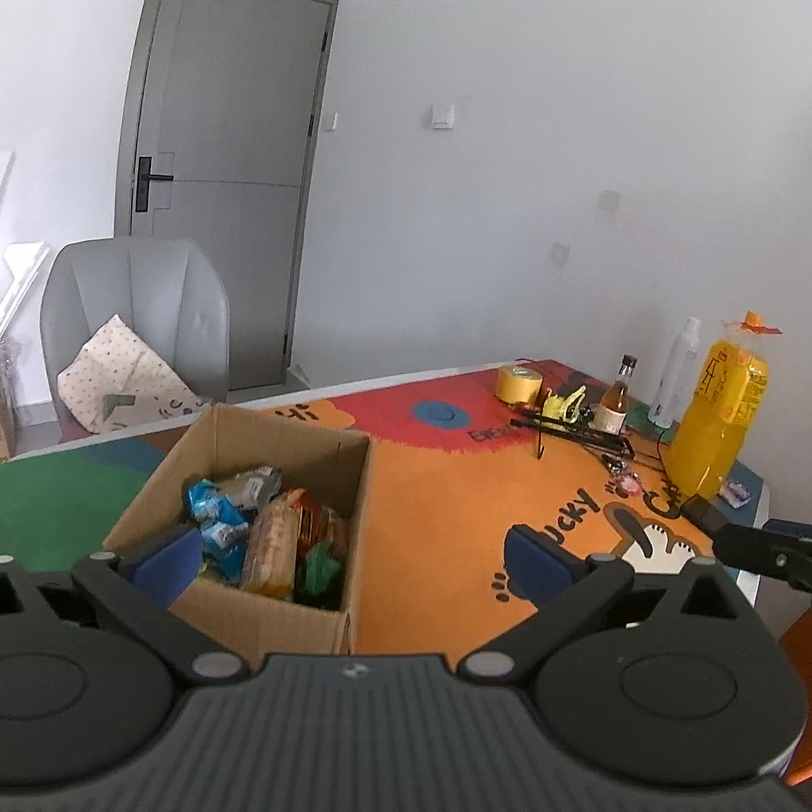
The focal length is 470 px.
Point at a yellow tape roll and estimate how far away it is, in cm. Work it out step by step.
Pixel: (519, 385)
Edges: (496, 381), (539, 390)
Span in pixels = sqrt((539 - 496)**2 + (390 - 381)**2) = 44 px
Real span ~ 7.8 cm
Distance = focal length * real span / span in pixels = 470 * 7.8 / 44 = 83.3 cm
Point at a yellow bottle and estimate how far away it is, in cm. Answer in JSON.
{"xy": [731, 385], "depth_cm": 50.2}
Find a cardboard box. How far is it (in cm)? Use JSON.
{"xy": [228, 441], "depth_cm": 43.4}
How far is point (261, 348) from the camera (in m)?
2.298
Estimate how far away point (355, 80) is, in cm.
157.8
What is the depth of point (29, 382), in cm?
159.8
